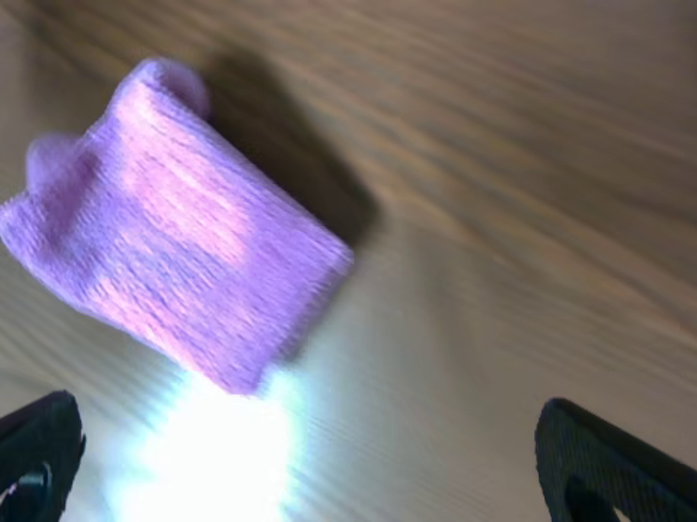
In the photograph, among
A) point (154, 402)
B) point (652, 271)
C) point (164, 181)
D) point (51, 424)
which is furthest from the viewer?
point (154, 402)

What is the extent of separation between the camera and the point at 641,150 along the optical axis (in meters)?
0.24

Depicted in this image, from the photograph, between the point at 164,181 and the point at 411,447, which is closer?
the point at 164,181

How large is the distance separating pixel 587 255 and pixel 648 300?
0.04 meters

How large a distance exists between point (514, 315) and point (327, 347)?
98 millimetres

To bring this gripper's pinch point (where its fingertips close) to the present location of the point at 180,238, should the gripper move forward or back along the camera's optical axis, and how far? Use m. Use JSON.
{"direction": "forward", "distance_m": 0.117}

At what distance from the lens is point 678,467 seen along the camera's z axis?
71 millimetres

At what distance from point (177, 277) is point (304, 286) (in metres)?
0.06

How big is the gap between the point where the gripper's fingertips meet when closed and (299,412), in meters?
0.17

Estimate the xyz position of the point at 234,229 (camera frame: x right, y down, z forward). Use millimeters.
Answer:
(-51, -14, 206)

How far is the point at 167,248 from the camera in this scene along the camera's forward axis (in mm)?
213

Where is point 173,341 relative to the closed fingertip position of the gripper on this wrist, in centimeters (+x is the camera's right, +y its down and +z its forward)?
(-7.3, 0.3, 12.0)

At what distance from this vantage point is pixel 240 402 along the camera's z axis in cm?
26.3

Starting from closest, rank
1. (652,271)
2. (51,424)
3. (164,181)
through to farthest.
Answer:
1. (51,424)
2. (164,181)
3. (652,271)

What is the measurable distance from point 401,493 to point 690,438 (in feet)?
0.46

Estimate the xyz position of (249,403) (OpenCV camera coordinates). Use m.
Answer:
(-0.057, 0.081, 0.262)

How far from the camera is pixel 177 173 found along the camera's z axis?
20.6 cm

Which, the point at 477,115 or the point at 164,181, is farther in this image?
the point at 477,115

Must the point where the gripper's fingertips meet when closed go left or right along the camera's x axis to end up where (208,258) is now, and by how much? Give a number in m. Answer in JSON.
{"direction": "left", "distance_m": 0.054}

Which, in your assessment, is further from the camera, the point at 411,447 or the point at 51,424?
the point at 411,447

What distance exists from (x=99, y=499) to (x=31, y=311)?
124 millimetres

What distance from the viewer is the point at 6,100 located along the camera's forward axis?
27.7 centimetres

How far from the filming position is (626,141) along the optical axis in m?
0.24

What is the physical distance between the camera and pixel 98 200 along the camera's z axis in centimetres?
22.0

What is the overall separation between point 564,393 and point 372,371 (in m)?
0.10

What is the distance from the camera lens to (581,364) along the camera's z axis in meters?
0.24

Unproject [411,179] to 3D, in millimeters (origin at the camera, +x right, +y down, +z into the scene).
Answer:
(32, -43, 252)
